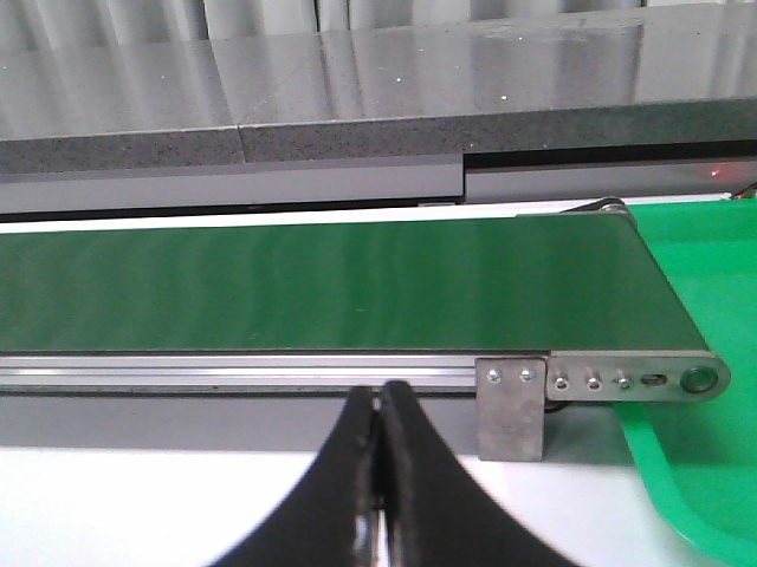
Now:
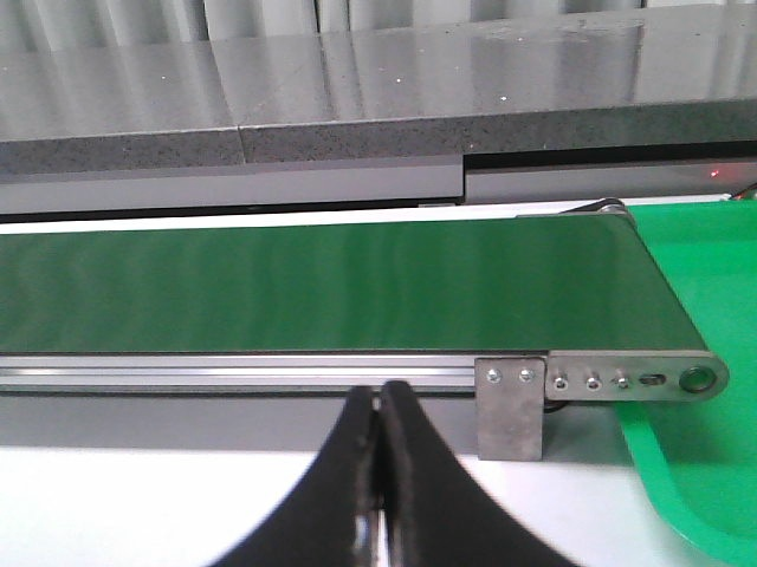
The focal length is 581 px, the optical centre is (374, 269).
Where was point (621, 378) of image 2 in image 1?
[622, 378]
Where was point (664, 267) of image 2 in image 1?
[664, 267]
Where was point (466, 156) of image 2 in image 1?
[466, 155]
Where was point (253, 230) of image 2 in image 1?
[253, 230]
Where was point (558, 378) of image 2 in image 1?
[559, 378]
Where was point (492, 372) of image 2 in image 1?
[493, 372]
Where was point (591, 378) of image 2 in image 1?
[592, 378]
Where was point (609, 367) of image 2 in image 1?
[610, 368]
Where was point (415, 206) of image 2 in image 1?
[415, 205]
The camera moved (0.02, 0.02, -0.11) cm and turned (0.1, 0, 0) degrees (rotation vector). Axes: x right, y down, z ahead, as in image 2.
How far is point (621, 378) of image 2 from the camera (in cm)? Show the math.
Same point in image 1: (622, 378)
Lens distortion: small
Without the rotation = (622, 378) rotated by (-0.1, 0, 0) degrees = (622, 379)
Shift in x = 622 - 621 = 1 px, too small to triangulate
Depth by eye ≈ 27.6 cm
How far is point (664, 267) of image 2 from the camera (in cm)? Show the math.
Same point in image 1: (664, 267)
Lens distortion: small
Without the rotation = (664, 267) rotated by (-0.1, 0, 0) degrees = (664, 268)
Shift in y = 268 - 267 = 1 px, too small to triangulate
Depth by eye ≈ 46.2 cm
